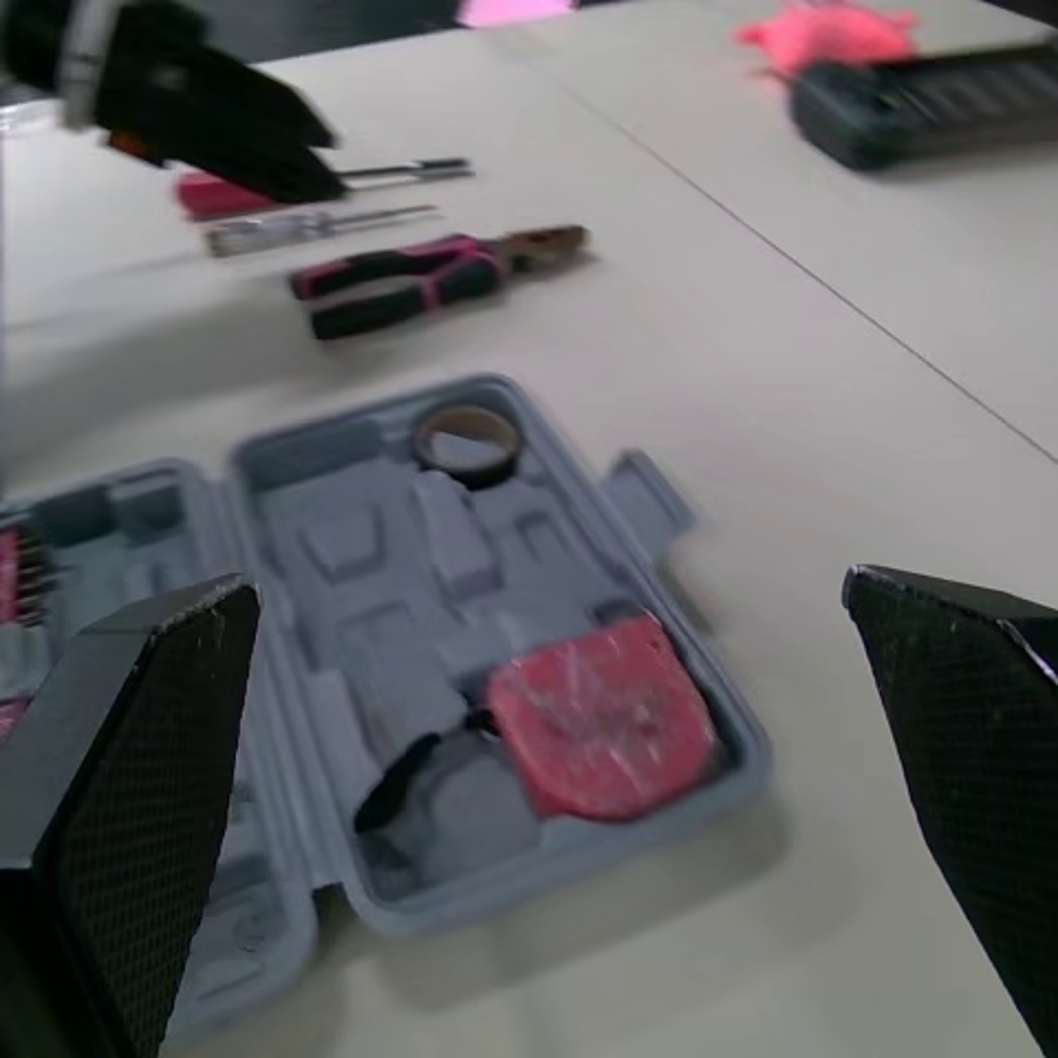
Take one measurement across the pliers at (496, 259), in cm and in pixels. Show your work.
Physical size ≈ 13.3 cm
Edges: (337, 300), (587, 237)
Apparent size = √((587 − 337)² + (300 − 237)²) = 258 px
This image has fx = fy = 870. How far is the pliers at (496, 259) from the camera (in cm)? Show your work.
Distance = focal length × physical size / apparent size = 870 × 13.3 / 258 = 44.8 cm
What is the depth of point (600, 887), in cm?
22.8
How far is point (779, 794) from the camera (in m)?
0.244
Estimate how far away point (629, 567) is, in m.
0.284
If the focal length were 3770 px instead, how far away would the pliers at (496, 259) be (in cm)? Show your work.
Distance = focal length × physical size / apparent size = 3770 × 13.3 / 258 = 194.3 cm
